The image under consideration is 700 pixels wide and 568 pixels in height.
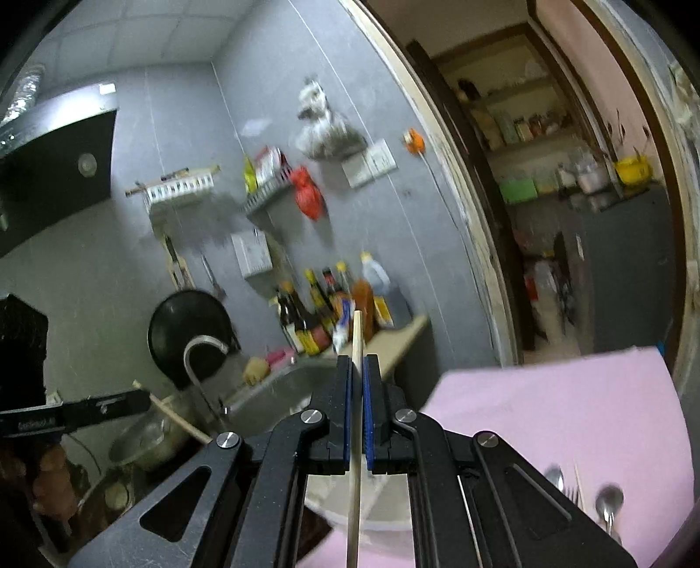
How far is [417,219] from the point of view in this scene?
0.740 m

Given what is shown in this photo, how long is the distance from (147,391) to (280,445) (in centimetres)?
15.1

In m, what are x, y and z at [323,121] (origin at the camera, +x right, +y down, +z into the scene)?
(-0.082, -0.511, 0.671)

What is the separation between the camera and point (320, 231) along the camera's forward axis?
96.5 centimetres

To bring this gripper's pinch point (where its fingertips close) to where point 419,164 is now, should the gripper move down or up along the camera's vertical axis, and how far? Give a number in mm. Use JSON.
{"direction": "up", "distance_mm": 396}

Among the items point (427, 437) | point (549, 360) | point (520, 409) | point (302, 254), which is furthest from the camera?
point (549, 360)

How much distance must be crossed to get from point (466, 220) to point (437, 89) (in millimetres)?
1072

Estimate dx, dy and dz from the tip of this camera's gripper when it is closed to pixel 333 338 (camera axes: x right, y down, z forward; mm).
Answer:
(-62, 108, 765)

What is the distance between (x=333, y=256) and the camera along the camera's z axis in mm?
976

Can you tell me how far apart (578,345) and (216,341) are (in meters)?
1.853

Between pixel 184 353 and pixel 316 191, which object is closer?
pixel 184 353

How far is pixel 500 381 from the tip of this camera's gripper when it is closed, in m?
0.407

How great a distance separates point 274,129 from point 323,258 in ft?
1.841

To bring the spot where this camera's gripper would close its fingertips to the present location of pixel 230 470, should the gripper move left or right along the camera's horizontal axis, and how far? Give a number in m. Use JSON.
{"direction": "left", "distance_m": 0.032}

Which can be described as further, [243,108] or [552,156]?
[552,156]

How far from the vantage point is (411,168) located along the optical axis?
2.226 feet

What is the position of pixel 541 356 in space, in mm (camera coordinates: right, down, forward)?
(1183, 382, 1345)

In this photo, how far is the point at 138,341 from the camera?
0.648 metres

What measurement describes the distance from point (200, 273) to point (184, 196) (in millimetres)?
282

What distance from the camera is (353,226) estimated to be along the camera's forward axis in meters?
0.875

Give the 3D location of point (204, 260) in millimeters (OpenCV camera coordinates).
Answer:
(-533, -125, 867)

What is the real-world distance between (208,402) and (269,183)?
740 mm

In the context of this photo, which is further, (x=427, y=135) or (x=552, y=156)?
(x=552, y=156)

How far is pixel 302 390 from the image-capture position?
35.47 inches

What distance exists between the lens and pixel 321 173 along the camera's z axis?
852 millimetres

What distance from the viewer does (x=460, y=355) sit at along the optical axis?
0.836 meters

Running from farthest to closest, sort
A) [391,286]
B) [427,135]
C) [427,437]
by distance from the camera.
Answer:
[391,286] → [427,135] → [427,437]
